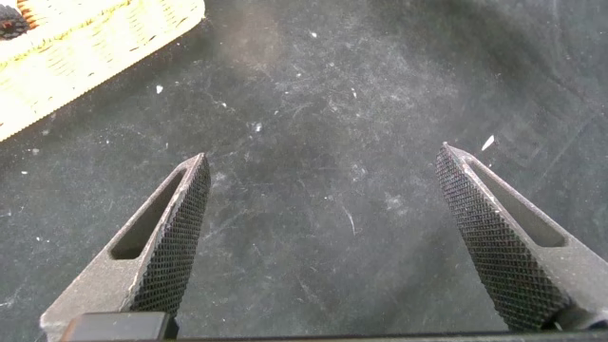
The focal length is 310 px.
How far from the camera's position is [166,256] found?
0.263 feet

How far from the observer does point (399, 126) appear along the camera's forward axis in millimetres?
297

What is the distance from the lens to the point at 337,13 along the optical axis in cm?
32.4

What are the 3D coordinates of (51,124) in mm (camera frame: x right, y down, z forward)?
(-195, -36, 241)

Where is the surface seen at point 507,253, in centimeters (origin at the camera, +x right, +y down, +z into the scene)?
(5.6, 2.2, 8.1)

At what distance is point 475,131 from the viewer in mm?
312

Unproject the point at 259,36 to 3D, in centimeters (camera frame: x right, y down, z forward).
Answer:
(-3.7, -13.0, 29.9)

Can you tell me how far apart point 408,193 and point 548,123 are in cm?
19.6

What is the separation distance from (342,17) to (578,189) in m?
0.304

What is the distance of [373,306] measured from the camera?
24.5 cm

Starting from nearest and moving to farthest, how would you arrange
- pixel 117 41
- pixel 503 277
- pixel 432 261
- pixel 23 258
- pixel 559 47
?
1. pixel 503 277
2. pixel 23 258
3. pixel 117 41
4. pixel 432 261
5. pixel 559 47

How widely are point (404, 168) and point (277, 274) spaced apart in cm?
14.9

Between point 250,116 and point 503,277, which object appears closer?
point 503,277

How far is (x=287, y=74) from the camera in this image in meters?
0.292

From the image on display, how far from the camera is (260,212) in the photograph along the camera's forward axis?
0.251m

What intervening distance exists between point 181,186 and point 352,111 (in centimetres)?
22.6

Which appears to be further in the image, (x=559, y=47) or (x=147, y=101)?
(x=559, y=47)

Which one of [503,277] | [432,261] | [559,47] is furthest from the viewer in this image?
[559,47]

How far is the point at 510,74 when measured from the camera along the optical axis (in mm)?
343

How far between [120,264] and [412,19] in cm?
37.1

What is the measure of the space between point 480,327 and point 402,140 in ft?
0.571

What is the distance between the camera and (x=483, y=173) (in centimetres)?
9.8

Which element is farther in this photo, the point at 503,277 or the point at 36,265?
the point at 36,265
